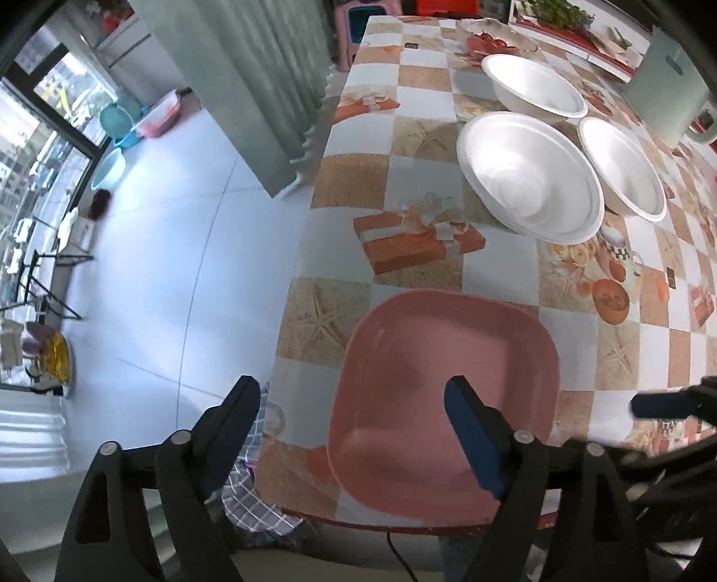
Input: how about the pink plate at <411, 390>, is it farther than 290 mm from the camera
Output: No
Input: Of the table at <417, 131> and the surface at <131, 419>, which is a longer way from the camera?
Output: The surface at <131, 419>
Input: Determine the distance from the pink plate at <411, 390> to the table at <417, 131>. Use millimeters.
Output: 249 mm
Input: Length of the straight line joining the surface at <433, 282> and the surface at <412, 177>? Use millimeters.
Output: 101 mm
